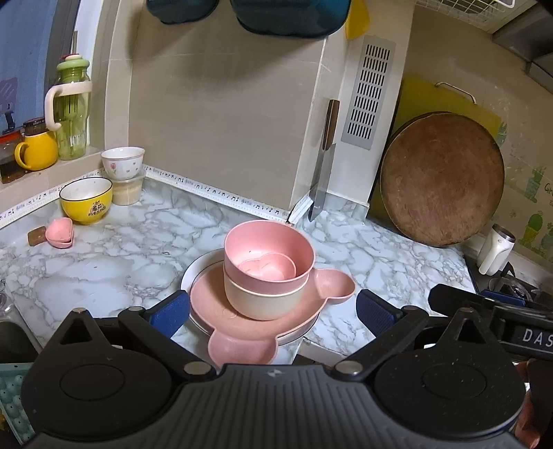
What's the difference between how far pixel [97, 115] is and how far pixel [253, 95] is from the camera? Answer in cm. Format: JSON
=> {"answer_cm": 7.9}
Tell me the distance between pixel [151, 240] and pixel [249, 32]. Answer in cm. Format: JSON
=> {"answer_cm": 43.5}
distance camera pixel [357, 162]
Answer in cm. Format: JSON
=> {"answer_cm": 63.2}
